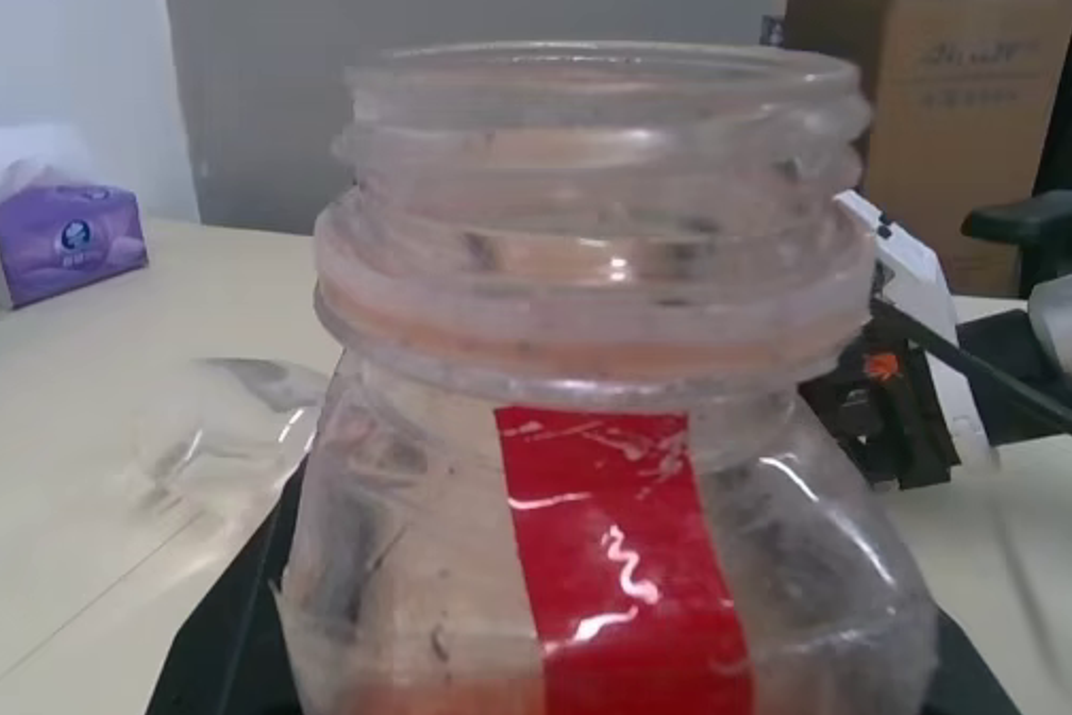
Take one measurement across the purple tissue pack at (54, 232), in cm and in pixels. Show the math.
Physical span ≈ 8.2 cm
Edges: (40, 188), (72, 290)
Span in the image = sqrt((72 - 40)^2 + (290 - 188)^2) = 107 px
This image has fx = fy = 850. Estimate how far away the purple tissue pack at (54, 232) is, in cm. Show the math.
Distance from the camera = focal length * physical span / span in the image = 850 * 8.2 / 107 = 65.1 cm
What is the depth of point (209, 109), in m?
0.860
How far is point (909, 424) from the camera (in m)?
0.289
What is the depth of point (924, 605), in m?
0.067
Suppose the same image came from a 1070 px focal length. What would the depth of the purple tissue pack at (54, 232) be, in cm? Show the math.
Distance from the camera = focal length * physical span / span in the image = 1070 * 8.2 / 107 = 82.0 cm
